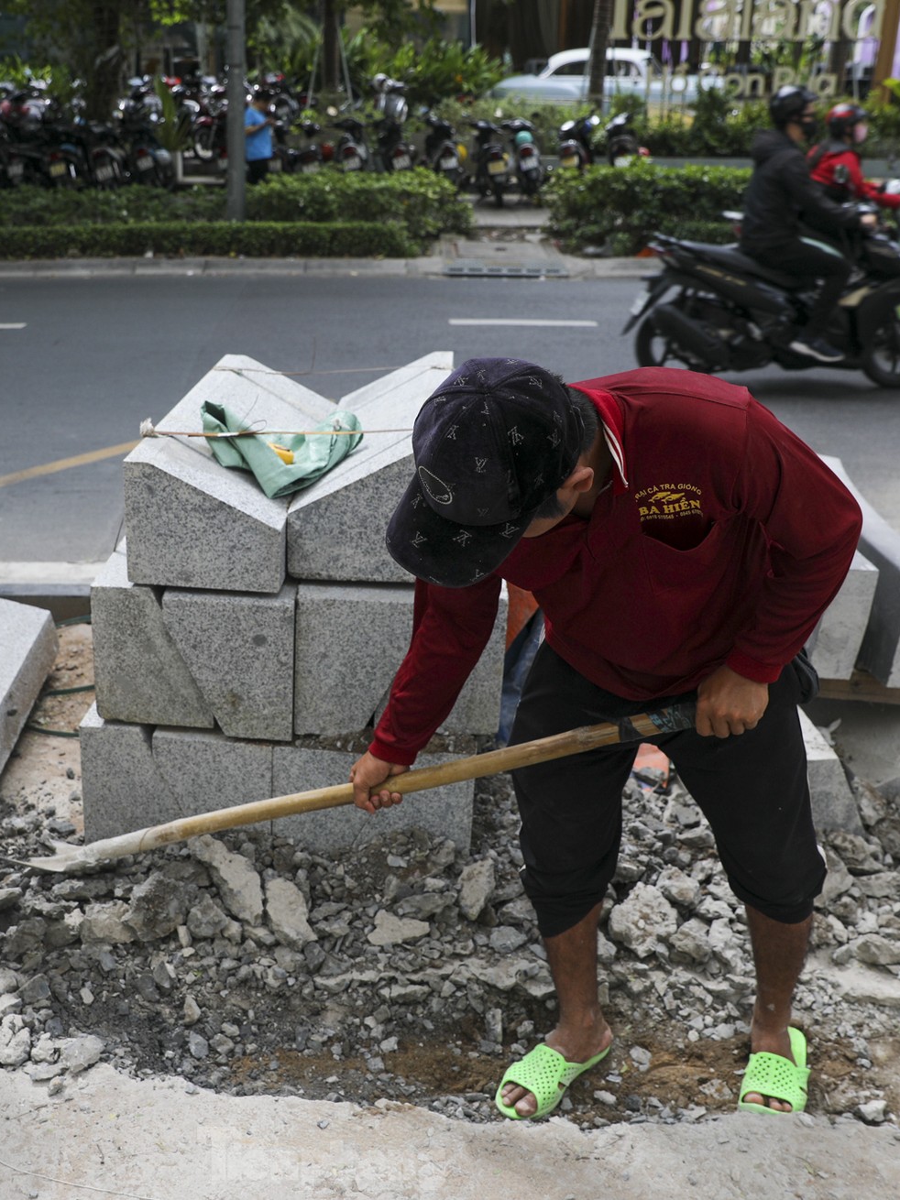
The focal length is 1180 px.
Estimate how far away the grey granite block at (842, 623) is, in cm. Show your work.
Endpoints: (861, 553), (821, 677)
Real span ~ 37.0 cm
Apparent span = sqrt((861 - 821)**2 + (677 - 553)**2) = 130 px
Distance = focal length * real span / apparent span = 1180 * 37.0 / 130 = 335.8 cm
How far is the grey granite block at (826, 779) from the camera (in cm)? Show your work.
Endpoints: (803, 710), (831, 831)
Real span ~ 34.8 cm
Apparent span = sqrt((831 - 803)**2 + (831 - 710)**2) = 124 px
Distance = focal length * real span / apparent span = 1180 * 34.8 / 124 = 331.2 cm
